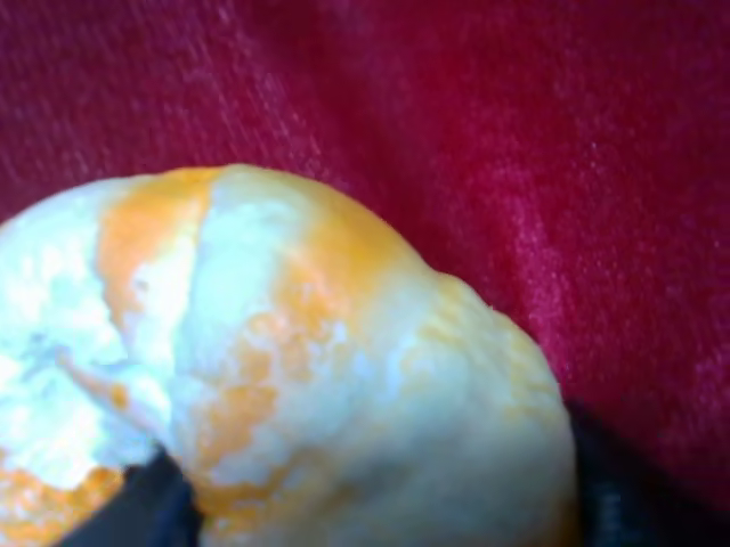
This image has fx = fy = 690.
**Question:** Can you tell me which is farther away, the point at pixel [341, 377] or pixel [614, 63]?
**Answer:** Pixel [614, 63].

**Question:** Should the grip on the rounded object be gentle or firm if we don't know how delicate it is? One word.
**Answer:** Gentle

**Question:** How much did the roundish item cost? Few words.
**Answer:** Can't tell from the photo.

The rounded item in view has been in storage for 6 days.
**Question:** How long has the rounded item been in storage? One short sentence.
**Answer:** It has been in storage for 6 days.

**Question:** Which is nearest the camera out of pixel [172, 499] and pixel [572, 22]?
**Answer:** Pixel [172, 499].

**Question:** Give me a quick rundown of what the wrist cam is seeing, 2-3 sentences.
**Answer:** A rounded, lumpy object with white and orange patches fills the lower left of the view. Behind it is a deep red, velvety-looking fabric. Some blurry dark shapes show along the bottom edge, likely parts of the gripper.

